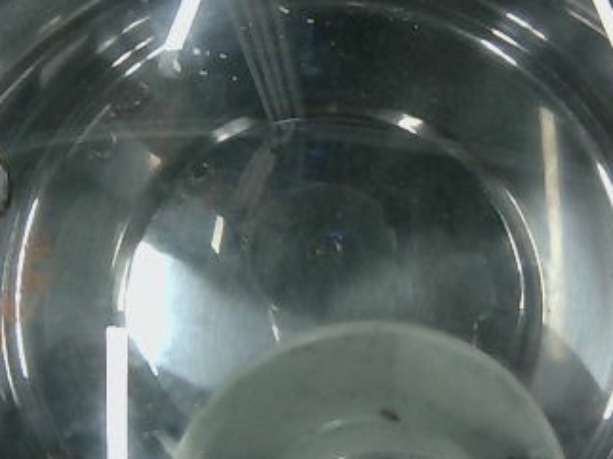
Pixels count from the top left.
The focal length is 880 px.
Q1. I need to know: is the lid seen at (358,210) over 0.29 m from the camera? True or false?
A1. False

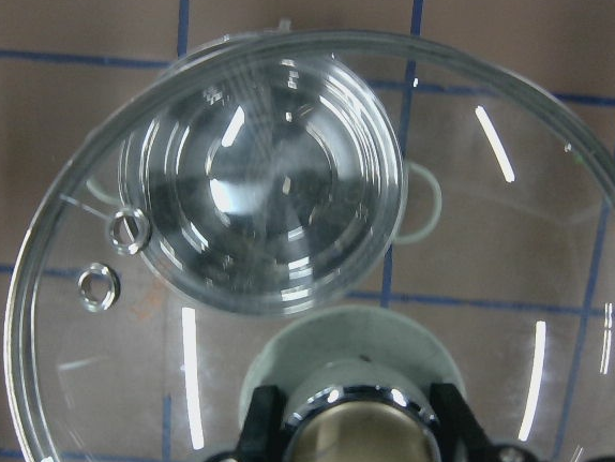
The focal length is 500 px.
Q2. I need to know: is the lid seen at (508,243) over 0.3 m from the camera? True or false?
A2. True

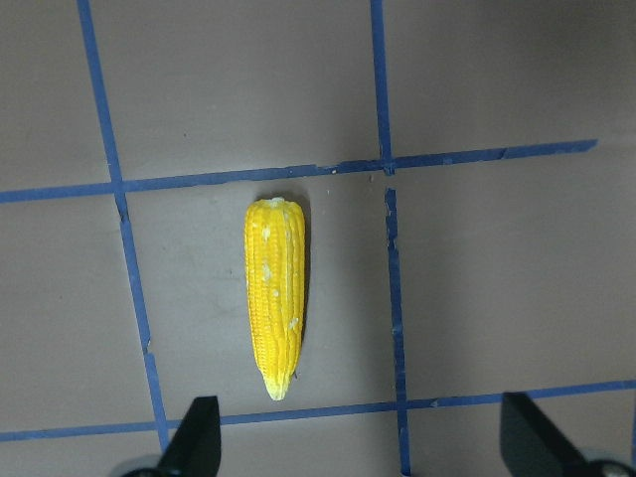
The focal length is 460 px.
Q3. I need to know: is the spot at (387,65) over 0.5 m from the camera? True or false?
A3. False

